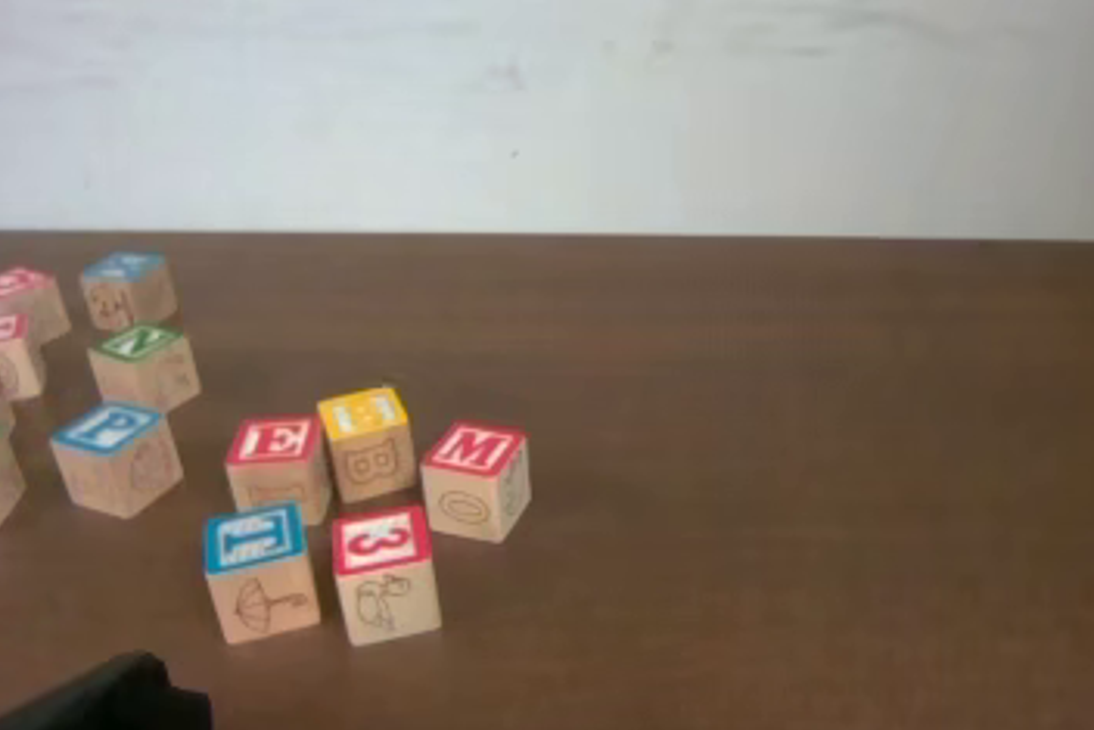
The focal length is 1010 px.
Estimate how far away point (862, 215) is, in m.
0.62
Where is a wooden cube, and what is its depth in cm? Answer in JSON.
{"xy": [256, 542], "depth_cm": 32.8}
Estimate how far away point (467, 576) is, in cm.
36.0
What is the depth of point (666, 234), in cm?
63.4
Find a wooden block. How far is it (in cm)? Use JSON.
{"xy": [477, 461], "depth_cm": 36.9}
